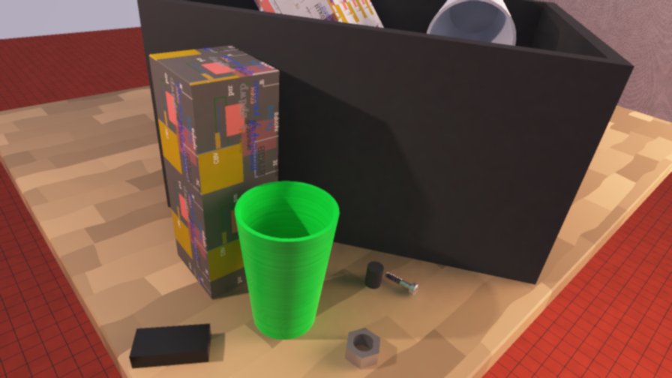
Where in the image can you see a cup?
(286, 262)

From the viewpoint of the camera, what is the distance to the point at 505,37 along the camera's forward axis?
472 mm

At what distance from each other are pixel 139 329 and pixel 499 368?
1.319m

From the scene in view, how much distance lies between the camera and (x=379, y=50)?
0.353m

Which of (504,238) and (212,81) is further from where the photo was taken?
(504,238)

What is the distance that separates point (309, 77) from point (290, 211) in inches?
4.61

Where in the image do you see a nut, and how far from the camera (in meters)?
(365, 340), 0.355 meters

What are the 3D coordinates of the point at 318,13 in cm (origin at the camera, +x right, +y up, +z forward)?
(-1.6, 15.9, 39.5)

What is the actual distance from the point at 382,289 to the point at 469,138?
0.525 ft

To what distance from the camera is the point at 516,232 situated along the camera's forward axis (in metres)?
0.411

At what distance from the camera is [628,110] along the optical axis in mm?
902

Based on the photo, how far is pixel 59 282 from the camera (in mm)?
1527

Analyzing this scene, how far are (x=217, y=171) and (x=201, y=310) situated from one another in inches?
5.11

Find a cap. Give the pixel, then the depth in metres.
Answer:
[373, 274], 0.403 metres

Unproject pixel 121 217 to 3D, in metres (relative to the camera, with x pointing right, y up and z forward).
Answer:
(-0.230, -0.031, 0.471)

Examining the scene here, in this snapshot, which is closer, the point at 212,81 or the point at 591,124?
the point at 212,81

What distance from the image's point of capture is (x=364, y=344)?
0.357 m

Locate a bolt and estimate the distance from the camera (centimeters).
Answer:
[403,283], 41.1 centimeters

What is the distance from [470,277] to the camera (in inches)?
17.24

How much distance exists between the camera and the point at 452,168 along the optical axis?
15.43 inches

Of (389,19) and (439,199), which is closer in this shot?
(439,199)
